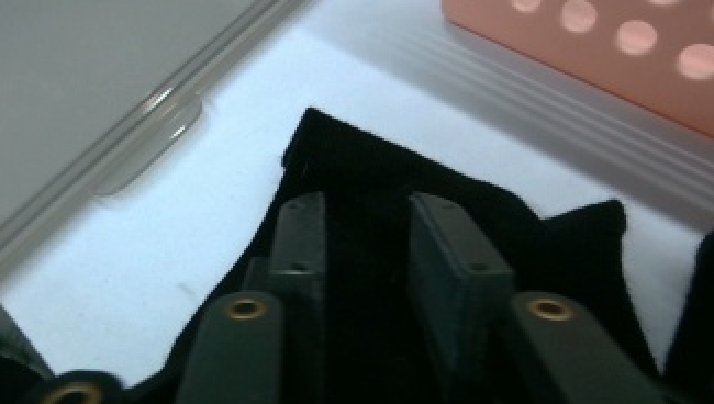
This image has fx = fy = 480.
what is distance between the surface at (60, 141) and the surface at (688, 128)
(a) 18.9 centimetres
(b) 7.9 centimetres
(c) 12.2 centimetres
(d) 29.3 centimetres
Answer: (a) 18.9 centimetres
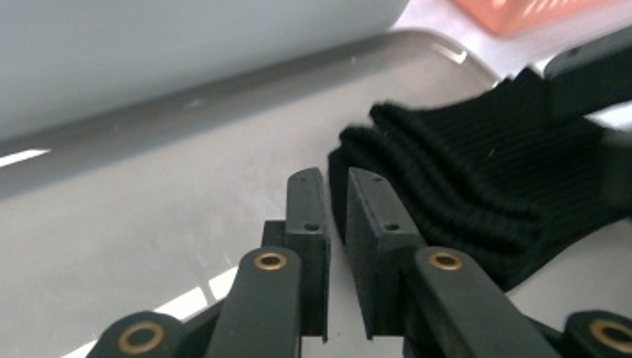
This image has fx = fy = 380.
what is distance between the surface at (593, 48) and the surface at (66, 153)
(a) 68.7 centimetres
(b) 18.6 centimetres
(c) 131.9 centimetres
(d) 35.8 centimetres
Answer: (b) 18.6 centimetres
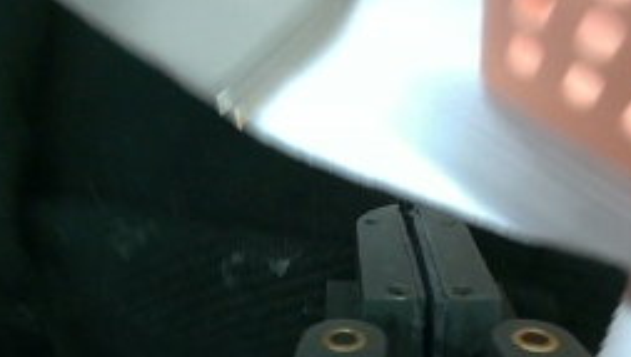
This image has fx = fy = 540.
what is distance between the surface at (402, 305) and the surface at (198, 151)
(a) 8.0 centimetres
(b) 2.2 centimetres
(c) 4.2 centimetres
(d) 1.2 centimetres
Answer: (a) 8.0 centimetres
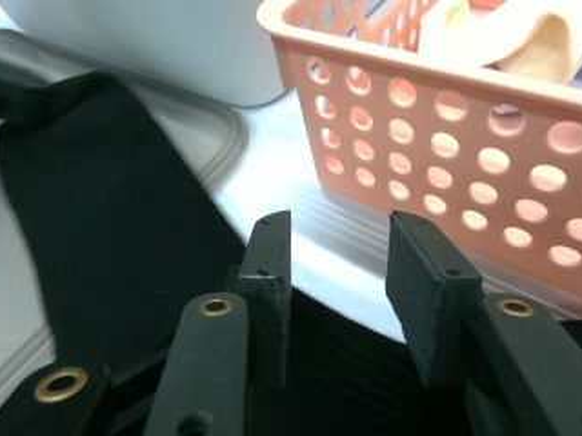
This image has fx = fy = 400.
what is distance between the surface at (37, 146) and the surface at (30, 137)
Report lengths in centimeters.
Answer: 1.0 centimetres
